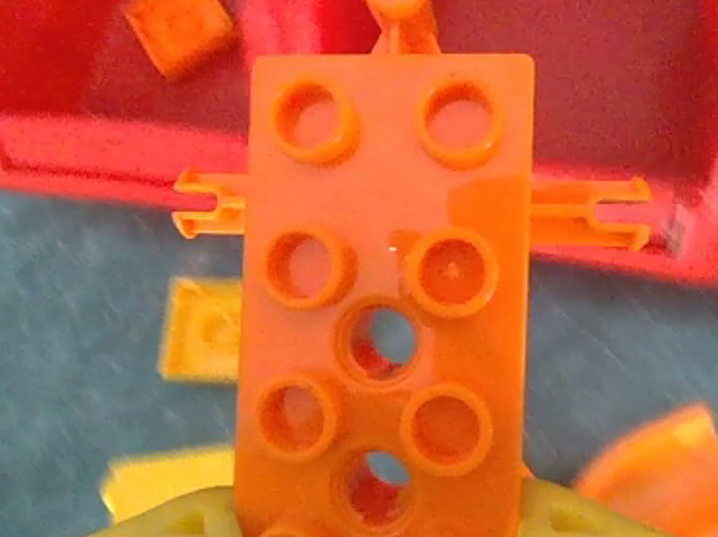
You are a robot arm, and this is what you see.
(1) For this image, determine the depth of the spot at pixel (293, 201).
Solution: 8.2 cm
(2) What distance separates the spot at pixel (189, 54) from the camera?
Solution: 27.0 cm
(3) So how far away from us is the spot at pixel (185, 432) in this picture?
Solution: 24.9 cm
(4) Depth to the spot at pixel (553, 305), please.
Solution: 23.1 cm
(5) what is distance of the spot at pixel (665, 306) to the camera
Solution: 22.3 cm
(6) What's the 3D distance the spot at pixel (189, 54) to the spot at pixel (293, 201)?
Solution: 20.8 cm
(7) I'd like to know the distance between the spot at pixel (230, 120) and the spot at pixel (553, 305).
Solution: 13.1 cm
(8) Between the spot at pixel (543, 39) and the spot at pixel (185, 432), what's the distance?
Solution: 17.8 cm
